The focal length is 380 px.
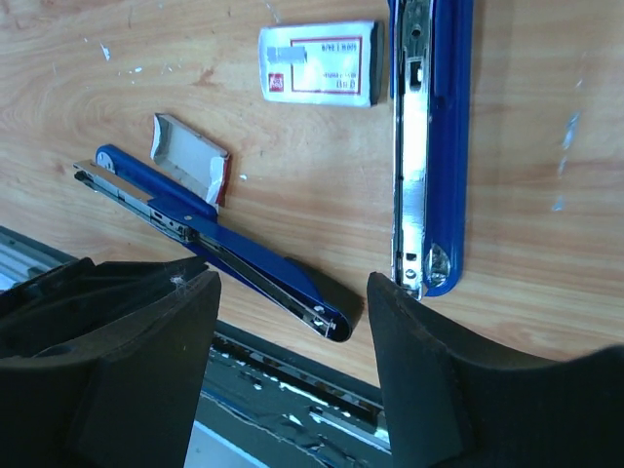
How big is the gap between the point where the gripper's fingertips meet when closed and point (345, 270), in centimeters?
10.2

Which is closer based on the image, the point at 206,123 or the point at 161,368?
the point at 161,368

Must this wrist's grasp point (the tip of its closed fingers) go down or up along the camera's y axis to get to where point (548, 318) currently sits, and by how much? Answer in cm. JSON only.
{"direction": "down", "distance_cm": 2.4}

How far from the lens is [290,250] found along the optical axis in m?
0.268

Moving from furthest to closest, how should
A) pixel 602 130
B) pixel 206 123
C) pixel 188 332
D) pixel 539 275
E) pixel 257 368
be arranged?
1. pixel 257 368
2. pixel 206 123
3. pixel 539 275
4. pixel 602 130
5. pixel 188 332

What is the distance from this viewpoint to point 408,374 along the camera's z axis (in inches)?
3.59

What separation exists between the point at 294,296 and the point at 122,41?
24.0 cm

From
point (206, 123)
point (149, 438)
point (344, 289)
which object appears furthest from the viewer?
point (206, 123)

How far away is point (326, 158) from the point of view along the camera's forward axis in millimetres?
228

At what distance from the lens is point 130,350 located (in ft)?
0.246

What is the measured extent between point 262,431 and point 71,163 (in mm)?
340

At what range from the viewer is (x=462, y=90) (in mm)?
168

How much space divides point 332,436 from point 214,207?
20.9 cm

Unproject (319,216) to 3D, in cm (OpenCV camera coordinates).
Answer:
(0.7, -0.9, 24.5)

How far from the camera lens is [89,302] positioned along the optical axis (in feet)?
0.703

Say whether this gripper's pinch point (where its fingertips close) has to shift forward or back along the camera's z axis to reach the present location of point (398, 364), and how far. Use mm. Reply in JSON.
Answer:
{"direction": "back", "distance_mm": 48}

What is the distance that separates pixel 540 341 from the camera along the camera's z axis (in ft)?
0.632

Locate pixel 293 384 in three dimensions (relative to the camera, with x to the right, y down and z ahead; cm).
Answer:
(-1.3, 12.9, 31.9)

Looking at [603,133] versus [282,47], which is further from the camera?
[282,47]

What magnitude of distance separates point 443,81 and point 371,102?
0.132 ft

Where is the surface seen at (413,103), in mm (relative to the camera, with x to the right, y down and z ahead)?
(45, -55, 161)

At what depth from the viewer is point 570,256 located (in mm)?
173

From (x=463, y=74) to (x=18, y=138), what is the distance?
51.3 centimetres

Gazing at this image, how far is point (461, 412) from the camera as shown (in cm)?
6.0

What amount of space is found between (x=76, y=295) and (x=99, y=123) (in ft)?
0.655

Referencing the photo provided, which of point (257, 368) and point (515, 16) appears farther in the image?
point (257, 368)

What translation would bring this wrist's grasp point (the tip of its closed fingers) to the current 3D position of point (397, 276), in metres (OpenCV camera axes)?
(0.052, 0.003, 0.045)
